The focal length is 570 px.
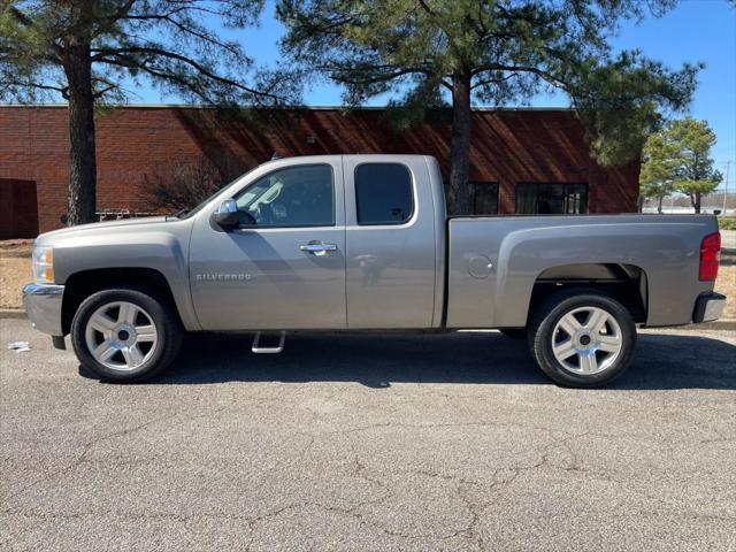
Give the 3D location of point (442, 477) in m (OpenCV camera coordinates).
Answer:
(0.43, 1.18, 3.32)

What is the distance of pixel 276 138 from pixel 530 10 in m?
9.91

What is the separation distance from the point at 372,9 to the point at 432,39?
150 centimetres

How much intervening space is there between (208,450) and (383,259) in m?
2.05

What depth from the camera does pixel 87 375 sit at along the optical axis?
526 centimetres

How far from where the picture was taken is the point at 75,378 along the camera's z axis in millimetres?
5164

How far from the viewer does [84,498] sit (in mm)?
3066

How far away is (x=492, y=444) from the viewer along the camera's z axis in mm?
3799

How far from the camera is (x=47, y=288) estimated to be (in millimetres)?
4875

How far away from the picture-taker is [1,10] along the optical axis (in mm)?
9609

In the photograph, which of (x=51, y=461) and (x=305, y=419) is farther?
(x=305, y=419)

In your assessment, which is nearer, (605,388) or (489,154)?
(605,388)

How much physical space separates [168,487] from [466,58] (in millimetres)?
9978

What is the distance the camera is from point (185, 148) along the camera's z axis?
19625 millimetres

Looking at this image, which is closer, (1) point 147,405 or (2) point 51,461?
(2) point 51,461

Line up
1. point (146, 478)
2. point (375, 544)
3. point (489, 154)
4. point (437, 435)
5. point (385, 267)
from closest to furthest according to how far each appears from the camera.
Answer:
point (375, 544), point (146, 478), point (437, 435), point (385, 267), point (489, 154)

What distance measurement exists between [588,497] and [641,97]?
10.8 m

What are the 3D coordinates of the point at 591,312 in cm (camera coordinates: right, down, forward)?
(195, 32, 496)

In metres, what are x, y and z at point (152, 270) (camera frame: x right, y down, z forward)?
(-1.88, -0.05, 4.95)

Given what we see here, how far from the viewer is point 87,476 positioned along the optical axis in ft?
10.9

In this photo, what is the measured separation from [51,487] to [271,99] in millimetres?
12550

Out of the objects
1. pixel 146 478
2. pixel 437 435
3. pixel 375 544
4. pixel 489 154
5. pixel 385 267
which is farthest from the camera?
pixel 489 154

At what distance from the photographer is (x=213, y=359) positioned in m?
5.80
